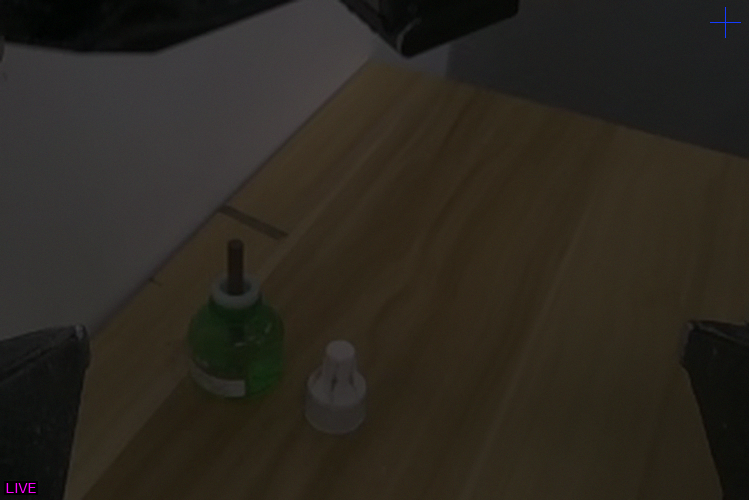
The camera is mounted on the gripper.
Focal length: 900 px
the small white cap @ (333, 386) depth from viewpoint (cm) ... 39.2
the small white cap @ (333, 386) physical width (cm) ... 2.7
